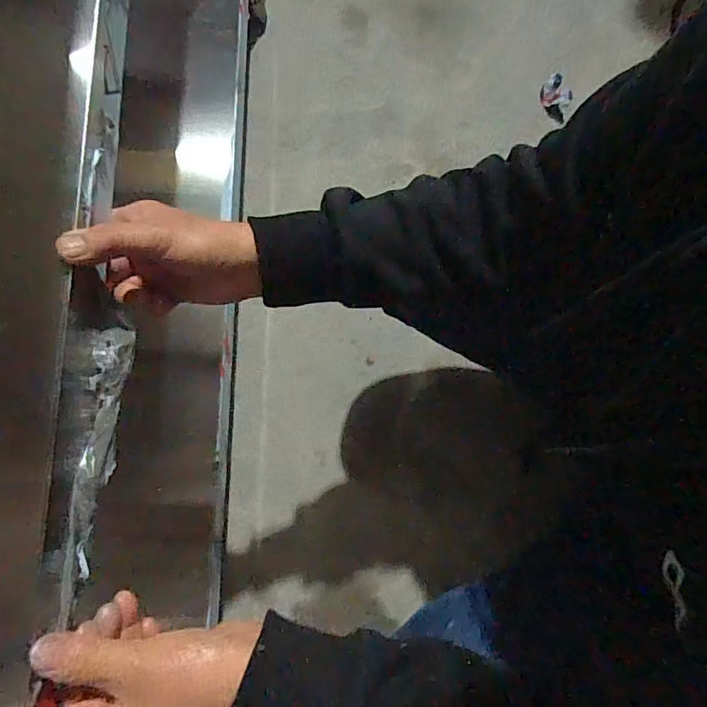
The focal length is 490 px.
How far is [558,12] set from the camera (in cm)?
89.3

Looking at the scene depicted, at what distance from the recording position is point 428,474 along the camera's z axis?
695mm

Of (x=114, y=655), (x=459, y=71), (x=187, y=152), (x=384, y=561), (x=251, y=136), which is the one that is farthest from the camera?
(x=187, y=152)

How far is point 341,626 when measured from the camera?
0.65 meters

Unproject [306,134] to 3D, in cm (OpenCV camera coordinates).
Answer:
(-7.8, -36.4, 80.7)

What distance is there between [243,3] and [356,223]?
0.52m

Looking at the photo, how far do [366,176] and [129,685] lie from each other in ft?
2.37

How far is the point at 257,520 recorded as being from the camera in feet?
2.24

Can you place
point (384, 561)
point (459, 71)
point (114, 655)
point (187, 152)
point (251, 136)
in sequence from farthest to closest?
1. point (187, 152)
2. point (459, 71)
3. point (251, 136)
4. point (384, 561)
5. point (114, 655)

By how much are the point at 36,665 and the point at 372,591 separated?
0.49 m

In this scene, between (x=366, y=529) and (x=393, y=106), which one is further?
(x=393, y=106)

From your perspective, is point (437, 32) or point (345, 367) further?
point (437, 32)

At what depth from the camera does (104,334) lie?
0.31 m

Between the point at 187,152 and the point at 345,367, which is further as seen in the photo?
the point at 187,152

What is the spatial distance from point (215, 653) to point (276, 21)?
3.090 feet

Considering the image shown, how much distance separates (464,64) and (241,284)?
75.8 centimetres

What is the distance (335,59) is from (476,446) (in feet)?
2.33

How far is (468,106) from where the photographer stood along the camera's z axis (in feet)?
2.75

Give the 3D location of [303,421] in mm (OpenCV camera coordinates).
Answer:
(-75, 102, 730)

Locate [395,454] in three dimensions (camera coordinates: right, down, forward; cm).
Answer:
(6.1, 14.6, 70.3)

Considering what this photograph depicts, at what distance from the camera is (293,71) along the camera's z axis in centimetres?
83.6

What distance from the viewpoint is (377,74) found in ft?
2.79

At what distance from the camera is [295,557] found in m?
0.68
